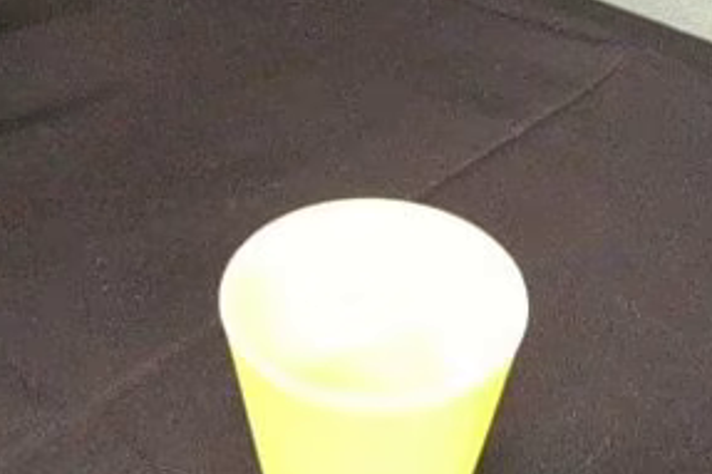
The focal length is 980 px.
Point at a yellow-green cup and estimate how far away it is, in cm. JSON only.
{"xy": [375, 313], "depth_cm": 22.9}
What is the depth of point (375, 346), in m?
0.23
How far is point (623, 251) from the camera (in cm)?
34.1
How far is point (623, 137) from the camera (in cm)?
39.6
